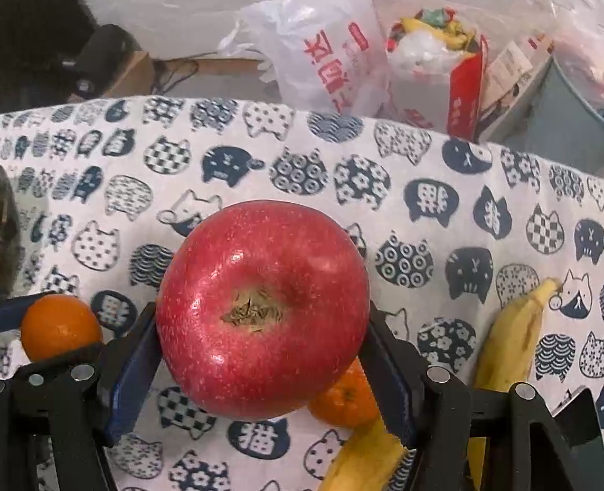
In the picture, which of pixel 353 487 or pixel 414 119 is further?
pixel 414 119

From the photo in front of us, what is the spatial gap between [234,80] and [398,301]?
31.68 inches

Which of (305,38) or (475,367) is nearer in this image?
(475,367)

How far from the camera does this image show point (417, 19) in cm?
47.3

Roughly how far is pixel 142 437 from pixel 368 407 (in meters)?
0.149

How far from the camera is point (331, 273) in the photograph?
3.14 inches

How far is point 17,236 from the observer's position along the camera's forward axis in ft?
0.715

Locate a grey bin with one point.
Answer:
(580, 117)

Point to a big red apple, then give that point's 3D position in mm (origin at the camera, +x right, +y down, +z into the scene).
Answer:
[263,308], at (-9, 15, 77)

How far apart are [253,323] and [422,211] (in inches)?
6.68

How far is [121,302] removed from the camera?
20.2 centimetres

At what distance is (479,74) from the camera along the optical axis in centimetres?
46.1

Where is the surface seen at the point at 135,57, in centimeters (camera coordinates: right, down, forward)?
(-47.6, -55.4, 74.8)

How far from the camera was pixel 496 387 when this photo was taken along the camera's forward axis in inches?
6.04

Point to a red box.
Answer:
(459, 91)

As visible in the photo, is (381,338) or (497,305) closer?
(381,338)

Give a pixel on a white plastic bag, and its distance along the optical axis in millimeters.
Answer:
(321,44), 520 millimeters

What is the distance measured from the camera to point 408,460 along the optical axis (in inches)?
6.47

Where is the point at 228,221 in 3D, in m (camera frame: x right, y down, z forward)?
(-0.019, -0.006, 0.085)

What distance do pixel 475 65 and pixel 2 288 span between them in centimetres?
70.3

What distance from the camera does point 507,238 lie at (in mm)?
198
